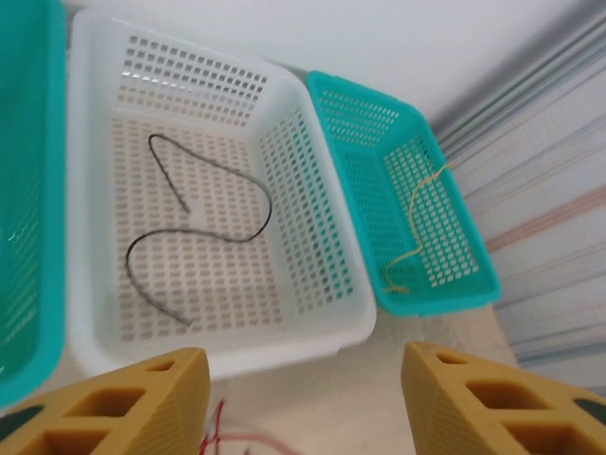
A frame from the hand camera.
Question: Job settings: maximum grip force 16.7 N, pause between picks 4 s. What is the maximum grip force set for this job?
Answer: 16.7 N

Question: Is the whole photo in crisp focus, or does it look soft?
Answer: The photo looks soft and somewhat blurry.

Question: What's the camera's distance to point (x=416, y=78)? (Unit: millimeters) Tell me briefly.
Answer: It's 720 mm away.

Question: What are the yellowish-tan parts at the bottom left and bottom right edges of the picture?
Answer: The gripper's fingers

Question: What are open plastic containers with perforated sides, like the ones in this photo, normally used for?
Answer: Storing and organising small items

